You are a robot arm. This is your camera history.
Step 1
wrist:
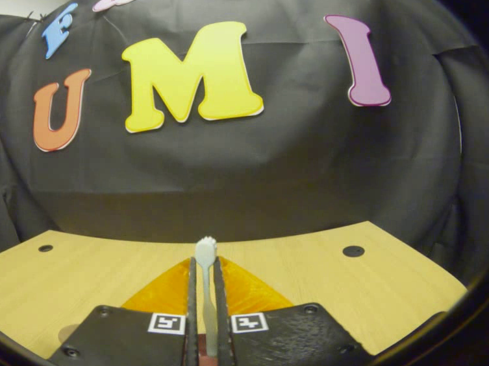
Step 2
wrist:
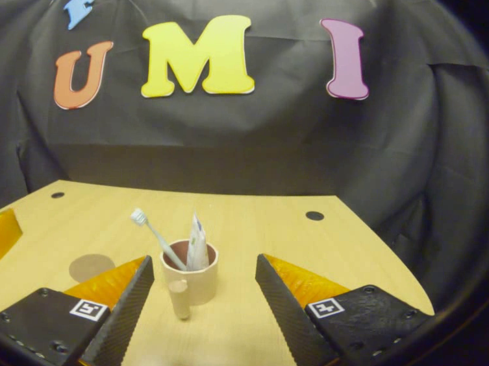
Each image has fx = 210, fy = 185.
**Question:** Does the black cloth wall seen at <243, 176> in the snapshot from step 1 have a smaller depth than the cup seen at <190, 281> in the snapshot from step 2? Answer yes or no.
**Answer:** No.

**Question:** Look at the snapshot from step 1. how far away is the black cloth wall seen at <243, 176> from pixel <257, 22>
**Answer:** 47.5cm.

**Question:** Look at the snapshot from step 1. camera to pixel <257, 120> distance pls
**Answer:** 44.7cm.

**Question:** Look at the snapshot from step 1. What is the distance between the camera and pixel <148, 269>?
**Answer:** 38.8cm.

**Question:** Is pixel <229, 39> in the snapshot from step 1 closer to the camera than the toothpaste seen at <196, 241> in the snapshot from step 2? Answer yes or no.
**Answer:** No.

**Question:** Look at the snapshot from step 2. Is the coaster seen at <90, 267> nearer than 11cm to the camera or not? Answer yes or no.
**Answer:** No.

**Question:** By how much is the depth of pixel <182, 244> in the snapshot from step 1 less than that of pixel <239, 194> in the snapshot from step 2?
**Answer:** 14.9cm.

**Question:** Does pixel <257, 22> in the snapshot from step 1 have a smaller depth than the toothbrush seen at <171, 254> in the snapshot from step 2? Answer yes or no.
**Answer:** No.

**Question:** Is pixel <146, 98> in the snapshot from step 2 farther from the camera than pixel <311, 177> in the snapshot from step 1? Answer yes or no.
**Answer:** Yes.

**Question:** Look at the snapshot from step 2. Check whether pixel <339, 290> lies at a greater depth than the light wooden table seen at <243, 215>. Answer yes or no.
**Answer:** No.

